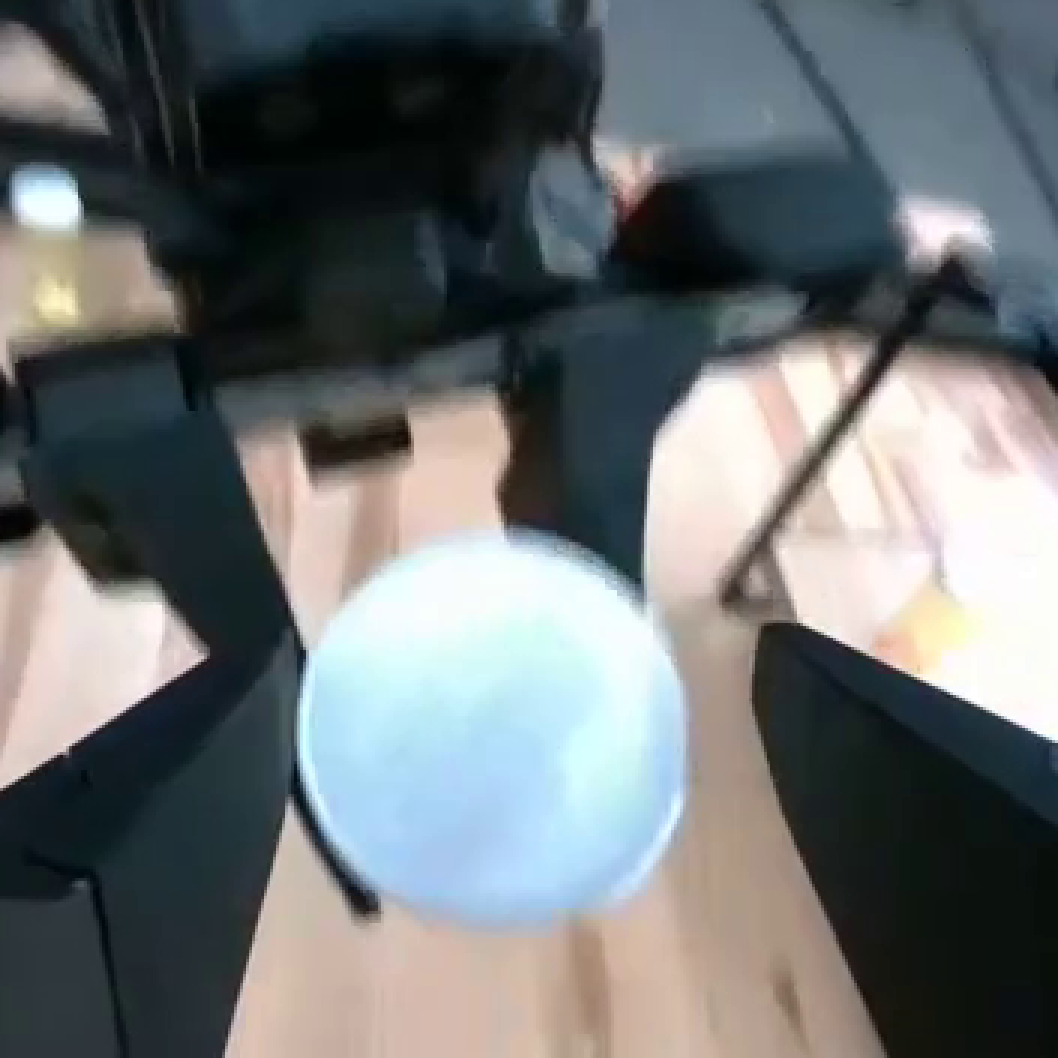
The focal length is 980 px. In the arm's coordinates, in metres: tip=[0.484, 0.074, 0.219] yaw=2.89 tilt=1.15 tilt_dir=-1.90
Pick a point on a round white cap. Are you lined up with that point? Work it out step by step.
Round white cap: pixel (493, 729)
Where the gripper would land, going straight down: (546, 688)
Offset right in the image ≈ -0.005 m
Offset up in the image ≈ -0.003 m
Image right, in the arm's axes = (cos(yaw), sin(yaw)) = (cos(2.89), sin(2.89)) = (-0.969, 0.249)
Image up, in the arm's axes = (-sin(yaw), cos(yaw)) = (-0.249, -0.969)
Move = offset right × image right + offset up × image up = -0.005 × (-0.969, 0.249) + (-0.003) × (-0.249, -0.969) = (0.006, 0.002) m
Target = tip + move = (0.484, 0.074) + (0.006, 0.002) = (0.490, 0.076) m
Length of the move = √(0.006² + 0.002²) = 0.006 m
Lined up (within 0.02 m)? 0.006 < 0.02, so yes
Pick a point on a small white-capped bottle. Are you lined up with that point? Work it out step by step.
Small white-capped bottle: pixel (46, 202)
Where the gripper would land, going straight down: (546, 688)
Offset right in the image ≈ -0.165 m
Offset up in the image ≈ 0.322 m
Image right, in the arm's axes = (cos(yaw), sin(yaw)) = (cos(2.89), sin(2.89)) = (-0.969, 0.249)
Image up, in the arm's axes = (-sin(yaw), cos(yaw)) = (-0.249, -0.969)
Move = offset right × image right + offset up × image up = -0.165 × (-0.969, 0.249) + 0.322 × (-0.249, -0.969) = (0.080, -0.353) m
Target = tip + move = (0.484, 0.074) + (0.080, -0.353) = (0.564, -0.279) m
Length of the move = √(0.080² + (-0.353)²) = 0.362 m
Lined up (within 0.02 m)? 0.362 ≥ 0.02, so no
